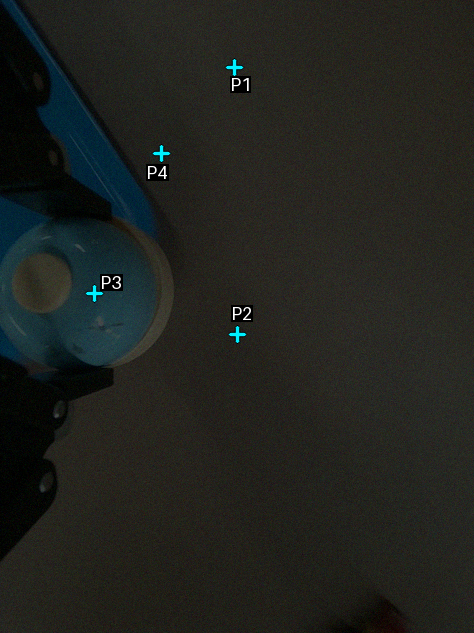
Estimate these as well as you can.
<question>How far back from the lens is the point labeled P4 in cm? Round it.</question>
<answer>25cm.</answer>
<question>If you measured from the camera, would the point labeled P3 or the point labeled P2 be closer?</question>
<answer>The point labeled P3.</answer>
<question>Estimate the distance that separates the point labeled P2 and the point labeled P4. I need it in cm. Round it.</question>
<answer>13cm.</answer>
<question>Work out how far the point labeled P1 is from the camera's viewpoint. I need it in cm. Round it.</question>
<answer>23cm.</answer>
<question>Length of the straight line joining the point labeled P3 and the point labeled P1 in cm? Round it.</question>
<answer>18cm.</answer>
